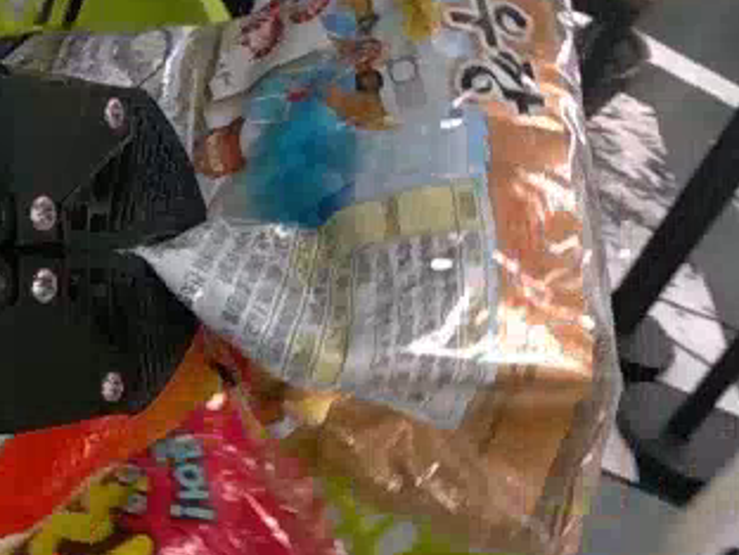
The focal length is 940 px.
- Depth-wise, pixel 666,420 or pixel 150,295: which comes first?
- Pixel 150,295.
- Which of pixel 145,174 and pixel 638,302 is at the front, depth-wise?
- Pixel 145,174.
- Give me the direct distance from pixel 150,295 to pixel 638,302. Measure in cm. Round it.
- Around 200cm.
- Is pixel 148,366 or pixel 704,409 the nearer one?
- Pixel 148,366.
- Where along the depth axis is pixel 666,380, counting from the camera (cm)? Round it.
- Around 226cm.
